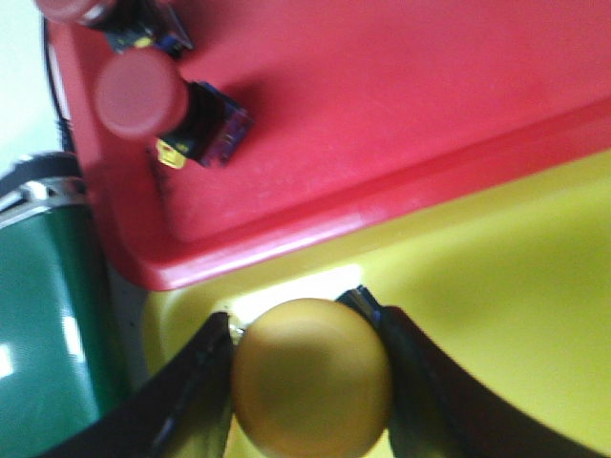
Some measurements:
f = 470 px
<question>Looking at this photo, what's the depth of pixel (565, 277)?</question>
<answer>0.214 m</answer>
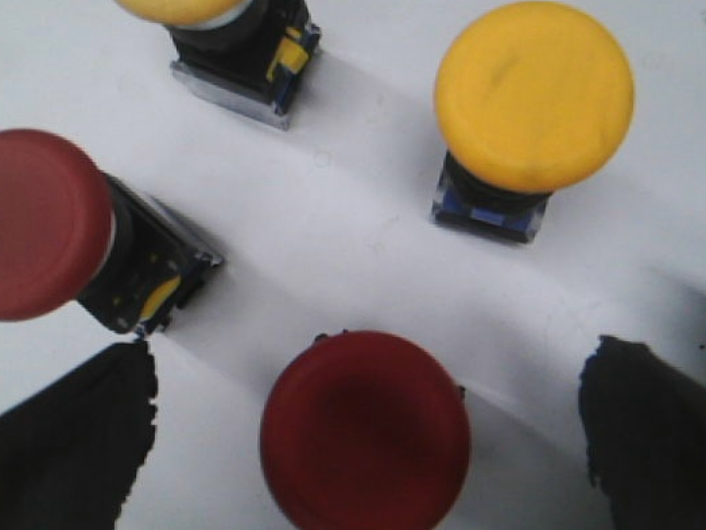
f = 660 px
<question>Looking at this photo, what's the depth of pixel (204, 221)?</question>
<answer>0.205 m</answer>
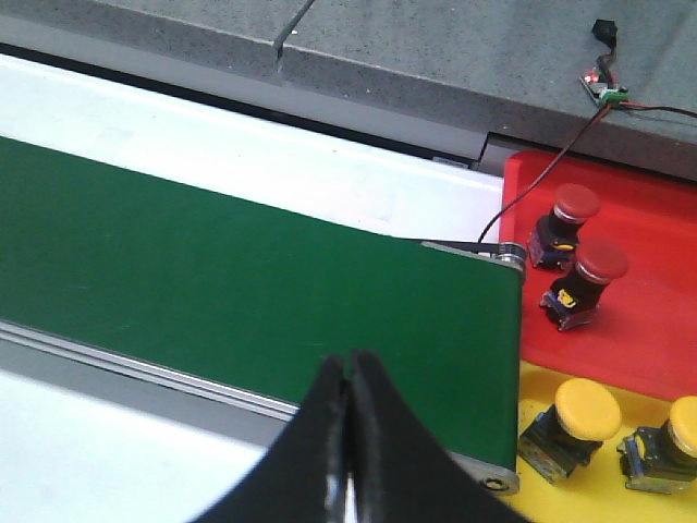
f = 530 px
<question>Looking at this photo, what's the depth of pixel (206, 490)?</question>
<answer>0.337 m</answer>
